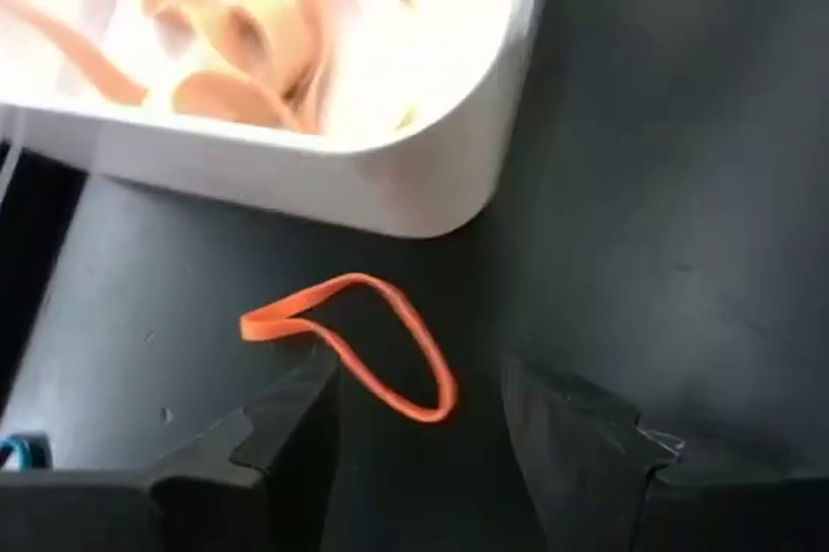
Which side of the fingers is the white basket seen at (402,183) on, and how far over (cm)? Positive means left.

+0.5

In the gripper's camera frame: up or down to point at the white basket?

up

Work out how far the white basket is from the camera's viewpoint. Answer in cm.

10.3

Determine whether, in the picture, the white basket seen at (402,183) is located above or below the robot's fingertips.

above

